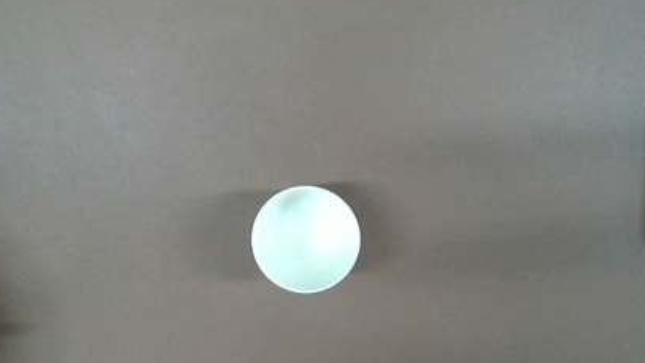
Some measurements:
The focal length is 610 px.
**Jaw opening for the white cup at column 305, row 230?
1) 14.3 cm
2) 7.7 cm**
2)

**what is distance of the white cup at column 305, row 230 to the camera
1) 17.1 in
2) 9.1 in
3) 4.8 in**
1)

